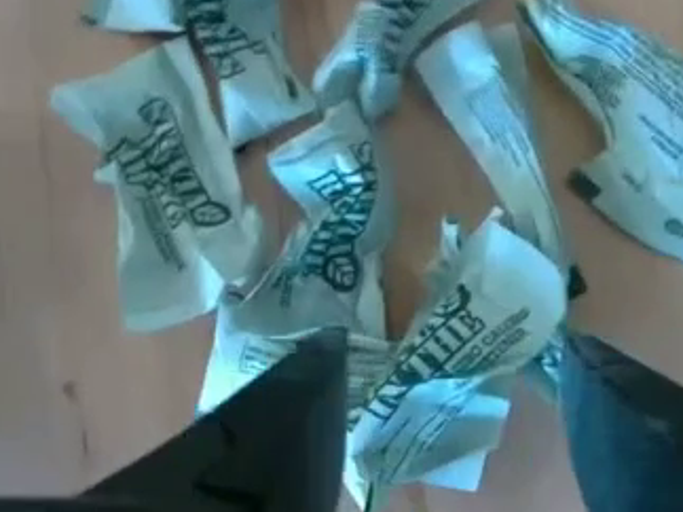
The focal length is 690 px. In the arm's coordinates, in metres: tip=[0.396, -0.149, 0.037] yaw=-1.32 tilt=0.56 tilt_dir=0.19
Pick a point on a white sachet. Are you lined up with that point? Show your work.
White sachet: at (136, 108)
Going straight down, the gripper lands at: (457, 373)
Gap right in the picture ≈ -0.065 m
Gap up in the picture ≈ 0.055 m
Picture right, in the arm's axes = (cos(yaw), sin(yaw)) = (cos(-1.32), sin(-1.32)) = (0.248, -0.969)
Picture up, in the arm's axes = (-sin(yaw), cos(yaw)) = (0.969, 0.248)
Move = gap right × picture right + gap up × picture up = -0.065 × (0.248, -0.969) + 0.055 × (0.969, 0.248) = (0.037, 0.077) m
Goal = tip + move = (0.396, -0.149) + (0.037, 0.077) = (0.433, -0.072) m
Length of the move = √(0.037² + 0.077²) = 0.085 m
Lined up (within 0.02 m)? 0.085 ≥ 0.02, so no
